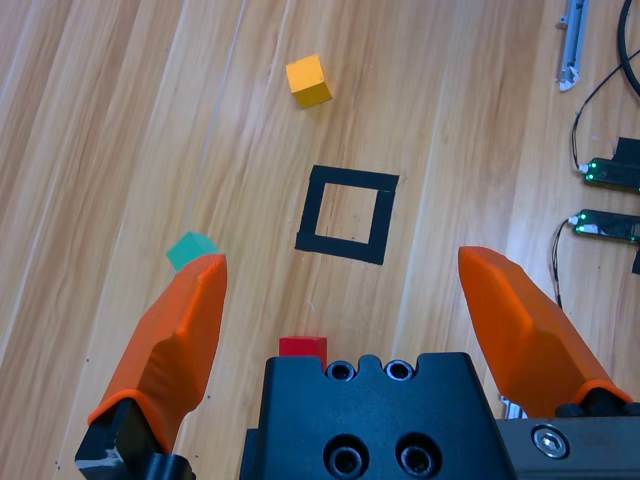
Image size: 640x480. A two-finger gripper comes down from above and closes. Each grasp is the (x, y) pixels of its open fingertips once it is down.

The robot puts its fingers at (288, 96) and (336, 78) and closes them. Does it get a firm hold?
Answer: Yes

